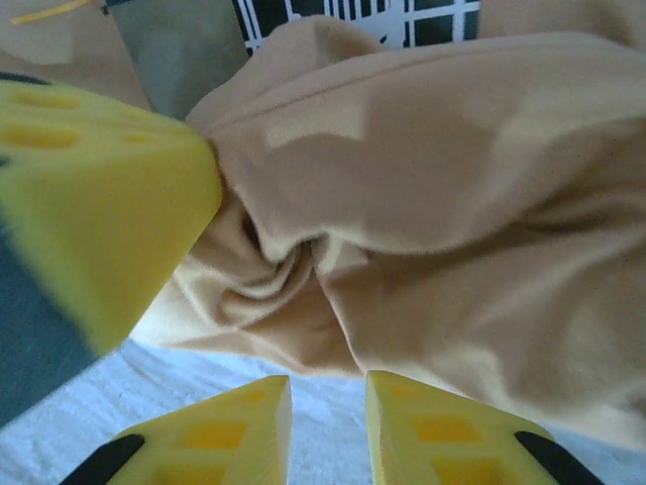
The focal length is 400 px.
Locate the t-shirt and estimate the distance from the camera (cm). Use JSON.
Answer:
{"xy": [423, 202], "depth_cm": 8.7}

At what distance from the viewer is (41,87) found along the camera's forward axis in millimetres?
78

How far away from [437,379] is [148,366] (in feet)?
0.519

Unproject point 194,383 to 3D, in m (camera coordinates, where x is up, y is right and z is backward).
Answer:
(-0.070, -0.065, -0.196)

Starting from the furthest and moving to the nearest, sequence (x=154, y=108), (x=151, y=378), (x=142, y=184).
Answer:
(x=151, y=378), (x=154, y=108), (x=142, y=184)

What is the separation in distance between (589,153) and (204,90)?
12.2 centimetres

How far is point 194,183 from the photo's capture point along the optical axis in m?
0.076

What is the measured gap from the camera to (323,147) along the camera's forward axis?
82 mm

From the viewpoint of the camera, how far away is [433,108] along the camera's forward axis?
7.9 cm

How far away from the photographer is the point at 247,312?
109 mm

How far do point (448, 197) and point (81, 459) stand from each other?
0.277 m

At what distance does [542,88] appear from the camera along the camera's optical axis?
78 mm

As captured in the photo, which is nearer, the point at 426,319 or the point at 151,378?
the point at 426,319

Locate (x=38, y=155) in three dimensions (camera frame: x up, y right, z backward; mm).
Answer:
(12, -40, -54)

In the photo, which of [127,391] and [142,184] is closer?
[142,184]

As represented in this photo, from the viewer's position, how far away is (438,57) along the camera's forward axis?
7.9 centimetres

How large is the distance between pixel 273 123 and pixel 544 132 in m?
0.056

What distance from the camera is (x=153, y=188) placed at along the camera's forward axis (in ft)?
0.218
